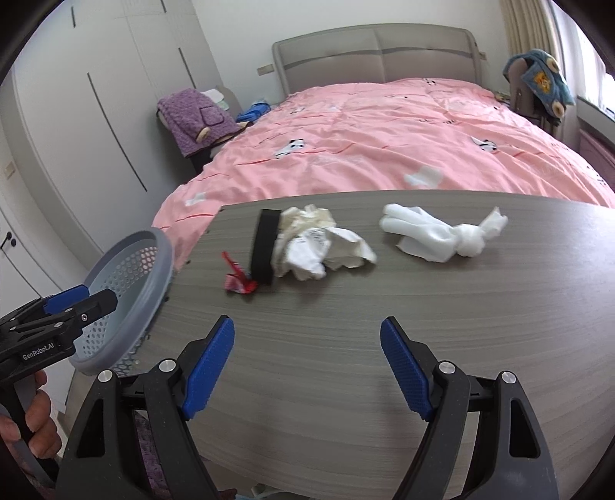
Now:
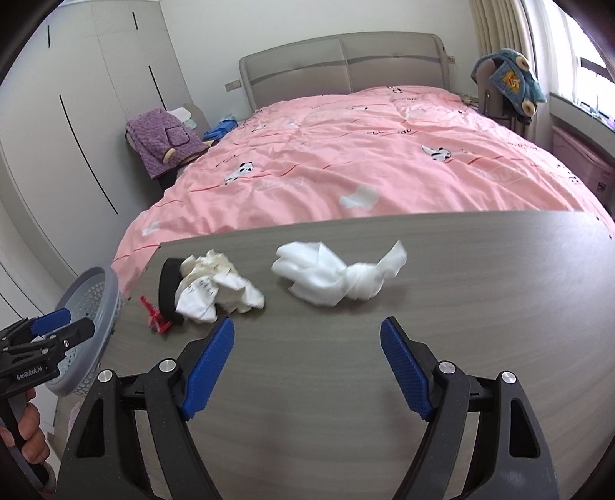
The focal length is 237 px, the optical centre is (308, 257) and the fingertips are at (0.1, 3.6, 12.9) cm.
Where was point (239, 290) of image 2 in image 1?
[354, 243]
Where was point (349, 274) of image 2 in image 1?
[462, 231]
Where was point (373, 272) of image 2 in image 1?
[480, 231]
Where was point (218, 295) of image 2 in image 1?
[330, 247]
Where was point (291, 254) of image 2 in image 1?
[400, 212]
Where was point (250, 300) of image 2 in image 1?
[364, 254]
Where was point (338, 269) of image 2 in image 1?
[448, 227]
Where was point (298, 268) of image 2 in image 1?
[412, 224]
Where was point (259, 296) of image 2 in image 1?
[371, 251]
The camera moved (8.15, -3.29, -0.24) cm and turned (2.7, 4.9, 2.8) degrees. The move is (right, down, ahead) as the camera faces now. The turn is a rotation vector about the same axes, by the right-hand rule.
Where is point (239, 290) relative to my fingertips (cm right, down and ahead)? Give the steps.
Same point in image 1: (354, 243)
Lens distortion: small
Without the rotation = (354, 243) rotated by (-2.7, -4.9, -2.8) degrees = (333, 253)
Parallax in x = 333 − 239 = 94 px
Pixels from centre = 333 − 308 = 25 px
Depth = (focal length × move right − pixels from centre × move ahead) ÷ parallax = (237 × 8.15 − 25 × (-0.24)) ÷ 94 = (1931.55 − (-6)) ÷ 94 = 1937.55 ÷ 94 = 20.6 cm
Right of the camera ≈ -6.2 cm
Down from the camera ≈ 3.0 cm
Offset = (right, down, depth) − fingertips = (-6.2, 3.0, 20.6) − (0.1, 3.6, 12.9) = (-6.3, -0.6, 7.7) cm
Between the fingers? no
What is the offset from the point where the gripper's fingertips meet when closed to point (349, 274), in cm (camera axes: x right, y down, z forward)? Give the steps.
Same point in image 1: (462, 231)
Lens distortion: too large to triangulate
Depth by eye ≈ 18.1 cm
Right of the camera = (x − centre x) × depth ÷ focal length = (349 − 308) × 18.1 ÷ 237 = 3.1 cm
Down from the camera = (y − centre y) × depth ÷ focal length = (274 − 257) × 18.1 ÷ 237 = 1.3 cm
Offset = (right, down, depth) − fingertips = (3.1, 1.3, 18.1) − (0.1, 3.6, 12.9) = (3.0, -2.3, 5.2) cm
Between the fingers? no
